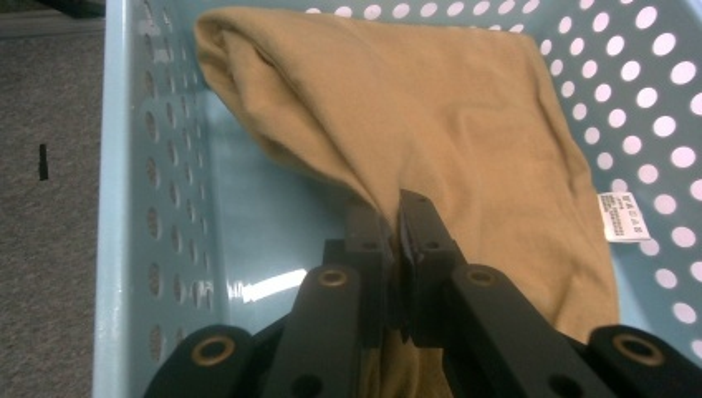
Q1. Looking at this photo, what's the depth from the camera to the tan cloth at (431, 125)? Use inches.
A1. Around 7 inches

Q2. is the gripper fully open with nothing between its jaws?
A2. no, it's pinching fabric

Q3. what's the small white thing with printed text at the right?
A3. a fabric tag

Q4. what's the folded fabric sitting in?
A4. a blue plastic basket

